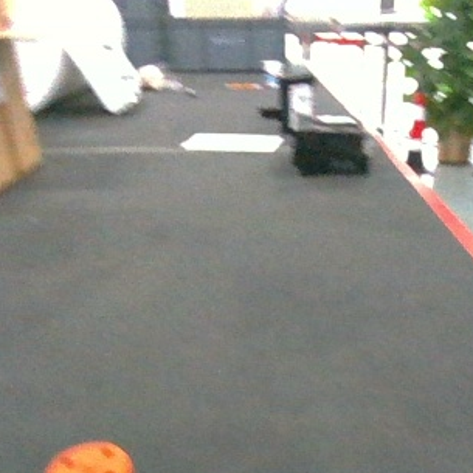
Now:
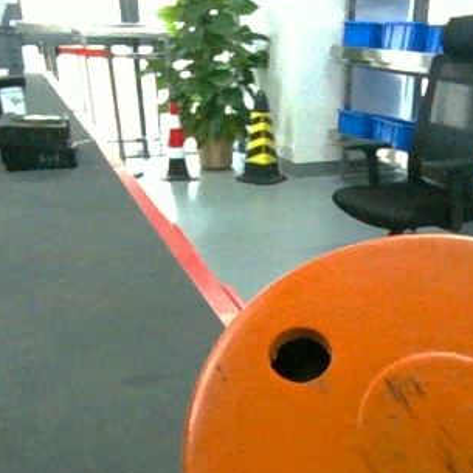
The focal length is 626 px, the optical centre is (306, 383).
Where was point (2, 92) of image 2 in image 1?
[291, 89]
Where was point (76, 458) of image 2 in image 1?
out of view
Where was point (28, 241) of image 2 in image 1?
[342, 266]
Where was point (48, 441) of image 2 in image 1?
out of view
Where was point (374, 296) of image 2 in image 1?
out of view
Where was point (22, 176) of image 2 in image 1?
[316, 182]
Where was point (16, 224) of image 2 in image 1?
[325, 243]
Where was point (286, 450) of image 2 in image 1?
out of view
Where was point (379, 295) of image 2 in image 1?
out of view
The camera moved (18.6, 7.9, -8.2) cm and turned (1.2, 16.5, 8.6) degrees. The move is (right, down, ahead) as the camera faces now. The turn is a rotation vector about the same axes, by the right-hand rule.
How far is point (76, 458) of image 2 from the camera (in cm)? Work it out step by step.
In image 1: out of view, so can't triangulate
Depth by eye ≈ 46.7 cm
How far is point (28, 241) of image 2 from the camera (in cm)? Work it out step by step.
In image 1: (342, 266)
Lens distortion: small
Corrected for the turn = (342, 266) rotated by (-1.2, -16.5, -8.6) degrees = (142, 286)
Disparity in x = 142 − 28 = 114 px
Pixels from centre = 142 − 306 = -164 px
Depth = (focal length × move right − pixels from centre × move ahead) ÷ disparity = (626 × 18.6 − (-164) × (-8.2)) ÷ 114 = (11643.6 − 1344.8) ÷ 114 = 10298.8 ÷ 114 = 90.3 cm
